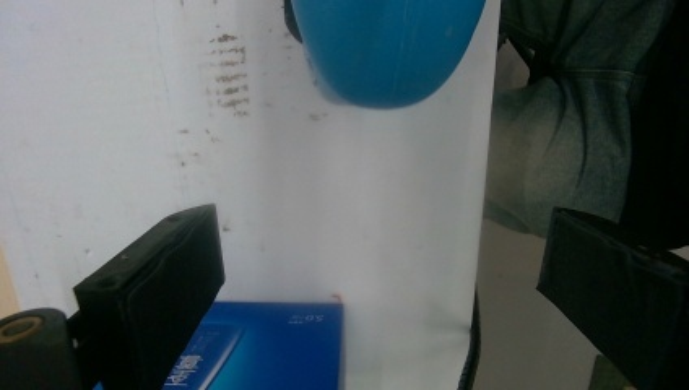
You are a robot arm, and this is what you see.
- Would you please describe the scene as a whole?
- The camera looks past two black gripper fingers at a scuffed white surface. A smooth, rounded blue object is at the top and a flat blue item with pale printing is at the bottom. On the right, beyond the edge of the surface, there is grey-green and dark clothing.
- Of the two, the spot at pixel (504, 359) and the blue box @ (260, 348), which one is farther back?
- the spot at pixel (504, 359)
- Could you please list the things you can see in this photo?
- I can see a white surface with dark marks, a rounded blue object, a flat blue item with pale printing, some clothing and the black gripper fingers.
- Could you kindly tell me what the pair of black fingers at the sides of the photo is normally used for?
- Gripping and holding objects.
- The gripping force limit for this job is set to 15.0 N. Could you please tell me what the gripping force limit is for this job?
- The gripping force limit for this job is 15.0 N.
